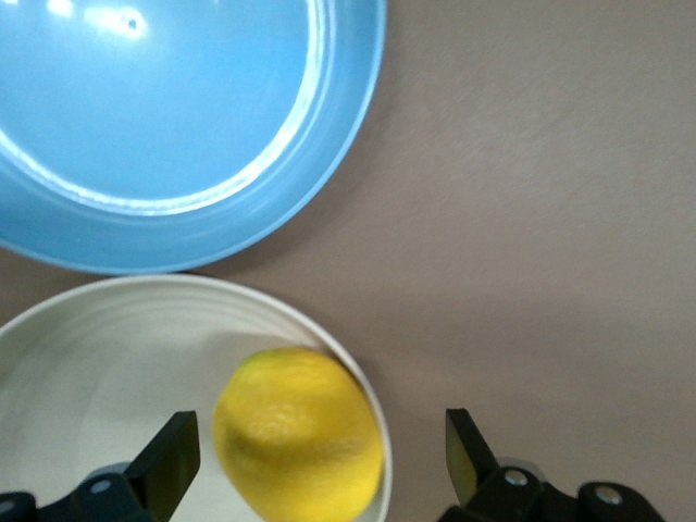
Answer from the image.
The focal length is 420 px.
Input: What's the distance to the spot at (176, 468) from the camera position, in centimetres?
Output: 13.0 cm
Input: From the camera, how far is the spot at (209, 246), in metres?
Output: 0.179 m
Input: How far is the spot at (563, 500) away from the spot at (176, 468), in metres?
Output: 0.110 m
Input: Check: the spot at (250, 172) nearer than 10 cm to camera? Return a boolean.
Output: False
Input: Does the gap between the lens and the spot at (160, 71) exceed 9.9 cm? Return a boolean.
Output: True
